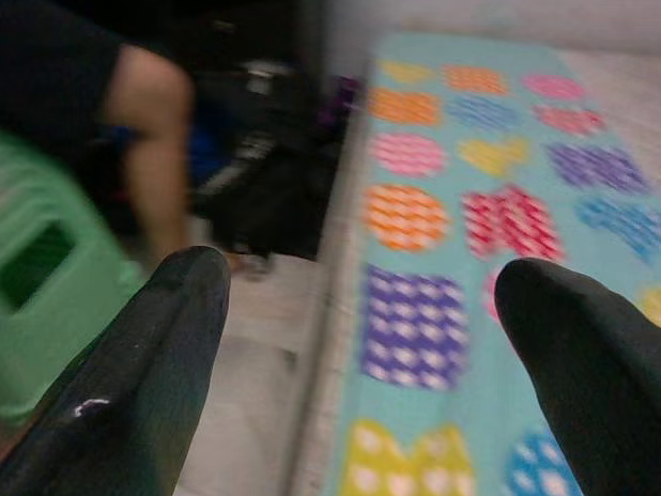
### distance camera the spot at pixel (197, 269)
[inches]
approximately 3.3 inches

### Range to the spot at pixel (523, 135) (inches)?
approximately 31.0 inches

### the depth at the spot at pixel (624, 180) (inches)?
approximately 27.0 inches

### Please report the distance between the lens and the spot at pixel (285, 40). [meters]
approximately 0.938 meters

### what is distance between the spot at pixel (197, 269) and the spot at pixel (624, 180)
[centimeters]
approximately 78.8 centimeters

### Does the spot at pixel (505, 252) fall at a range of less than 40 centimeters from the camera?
no

